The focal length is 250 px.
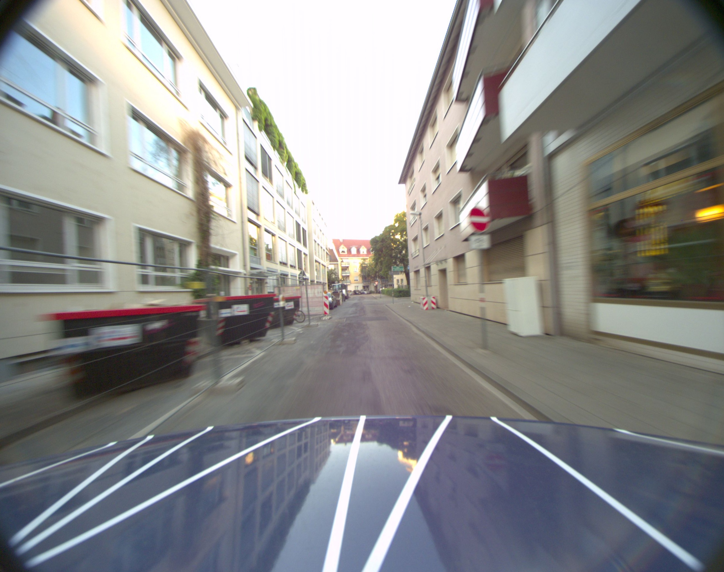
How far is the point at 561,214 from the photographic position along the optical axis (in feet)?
19.0

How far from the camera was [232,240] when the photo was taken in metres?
14.1

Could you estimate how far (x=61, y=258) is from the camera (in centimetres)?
738

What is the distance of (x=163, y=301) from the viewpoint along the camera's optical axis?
904 cm

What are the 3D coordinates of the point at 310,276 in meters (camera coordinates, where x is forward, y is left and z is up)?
(33.89, 7.09, 1.59)

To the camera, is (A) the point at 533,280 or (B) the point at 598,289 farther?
(A) the point at 533,280

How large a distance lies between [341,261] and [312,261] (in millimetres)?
41140

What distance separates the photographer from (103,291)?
7.14 metres

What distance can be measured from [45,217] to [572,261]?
45.8 ft

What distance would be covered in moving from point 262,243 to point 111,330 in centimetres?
1539

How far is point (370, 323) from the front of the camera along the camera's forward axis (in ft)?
38.9

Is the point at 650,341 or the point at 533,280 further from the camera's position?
the point at 533,280

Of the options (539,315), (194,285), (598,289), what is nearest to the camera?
(598,289)

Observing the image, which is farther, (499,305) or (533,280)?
(499,305)

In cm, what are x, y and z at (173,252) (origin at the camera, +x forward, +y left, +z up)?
(1002, 747, 142)

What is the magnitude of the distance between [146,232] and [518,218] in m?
11.3

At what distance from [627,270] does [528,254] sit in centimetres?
233

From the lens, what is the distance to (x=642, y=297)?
5.25m

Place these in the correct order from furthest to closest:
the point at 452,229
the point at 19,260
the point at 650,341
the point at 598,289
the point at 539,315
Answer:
the point at 452,229
the point at 19,260
the point at 539,315
the point at 598,289
the point at 650,341

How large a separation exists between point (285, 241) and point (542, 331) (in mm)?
21908

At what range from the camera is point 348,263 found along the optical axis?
79467 millimetres

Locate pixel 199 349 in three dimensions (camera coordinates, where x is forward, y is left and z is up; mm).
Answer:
(4486, 2898, -1074)

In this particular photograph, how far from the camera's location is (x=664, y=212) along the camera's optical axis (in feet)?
18.3
